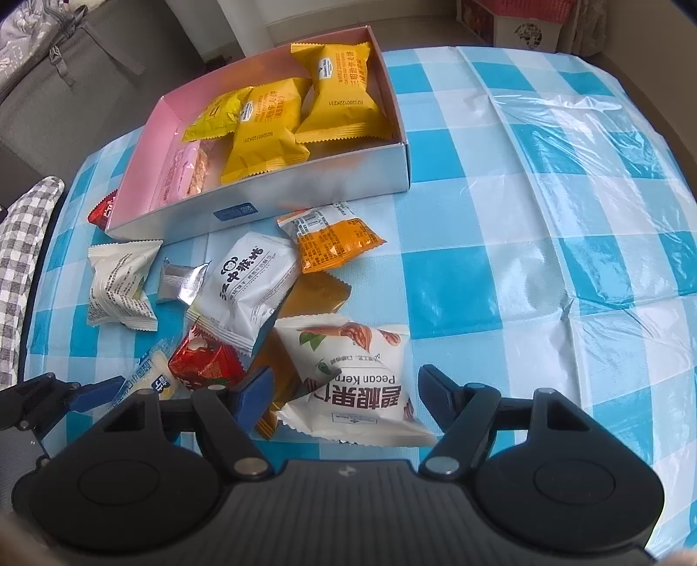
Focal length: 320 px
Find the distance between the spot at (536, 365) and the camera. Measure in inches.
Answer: It's about 6.4in away.
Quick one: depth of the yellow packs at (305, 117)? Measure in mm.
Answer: Its depth is about 219mm.
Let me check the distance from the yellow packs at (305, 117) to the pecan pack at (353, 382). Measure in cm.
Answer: The distance is about 19.8cm.
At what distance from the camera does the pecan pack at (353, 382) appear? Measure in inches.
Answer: Its depth is about 4.7in.
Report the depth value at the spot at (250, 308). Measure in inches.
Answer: Close to 7.2in.
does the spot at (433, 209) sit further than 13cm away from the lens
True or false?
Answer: True
